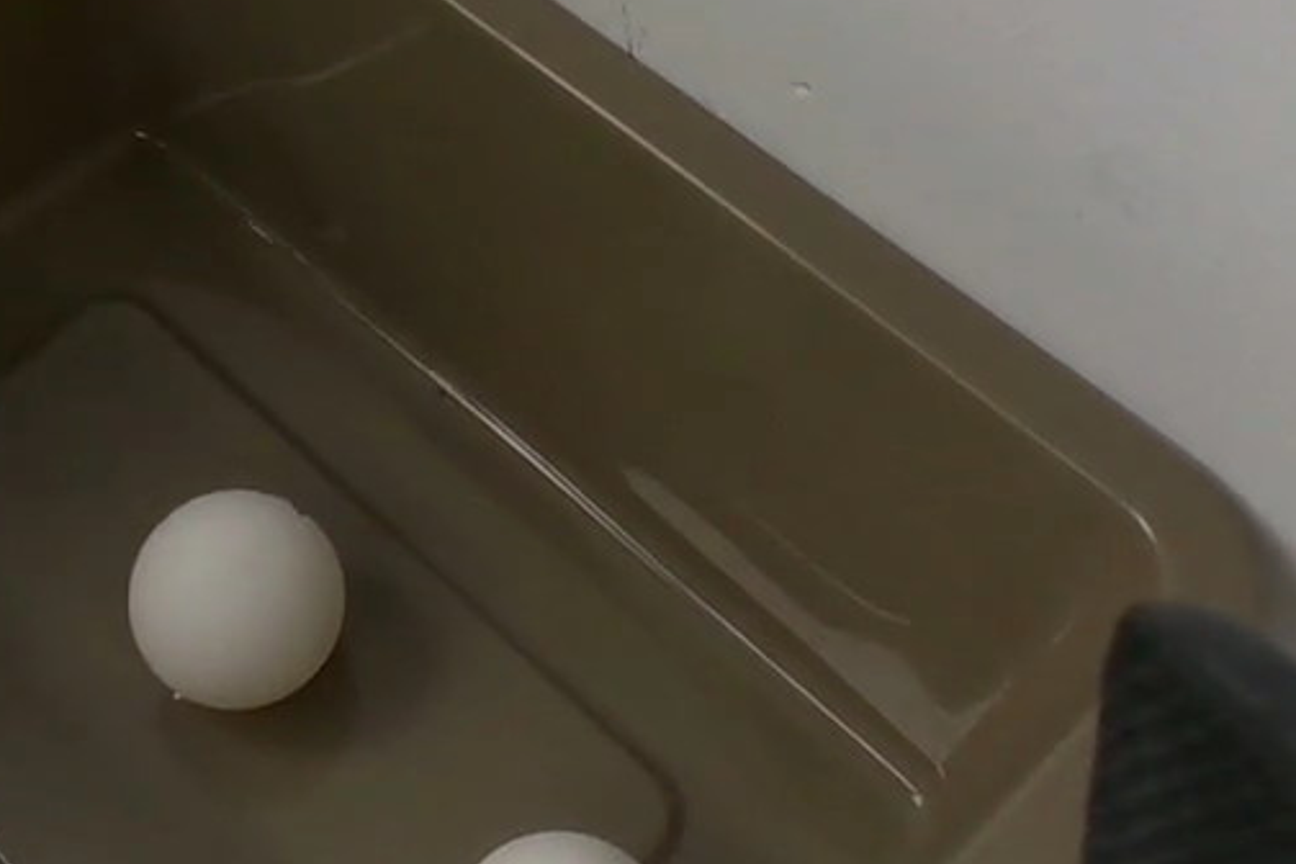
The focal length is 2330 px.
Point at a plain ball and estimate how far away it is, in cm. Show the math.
Position in the image: (232, 597)
Edge pixels: (236, 492), (236, 708)
Span in pixels = 708 − 492 = 216 px
Real span ≈ 3.9 cm
Depth = focal length × real span ÷ span in pixels = 2330 × 3.9 ÷ 216 = 42.1 cm
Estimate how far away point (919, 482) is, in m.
0.40
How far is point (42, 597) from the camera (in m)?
0.46
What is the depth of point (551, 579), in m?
0.46
